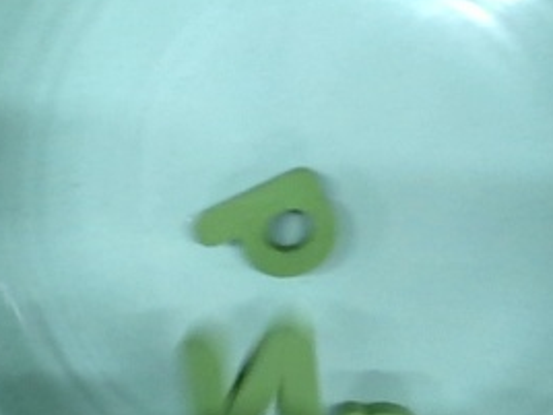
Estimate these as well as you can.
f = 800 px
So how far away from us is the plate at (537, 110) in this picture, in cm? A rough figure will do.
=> 20 cm.
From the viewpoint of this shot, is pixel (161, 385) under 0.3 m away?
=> Yes.
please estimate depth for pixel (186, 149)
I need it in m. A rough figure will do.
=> 0.20 m.
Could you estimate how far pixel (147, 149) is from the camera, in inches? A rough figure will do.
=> 8 in.
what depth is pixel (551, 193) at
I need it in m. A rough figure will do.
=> 0.20 m.
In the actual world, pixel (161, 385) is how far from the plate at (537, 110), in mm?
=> 119 mm.
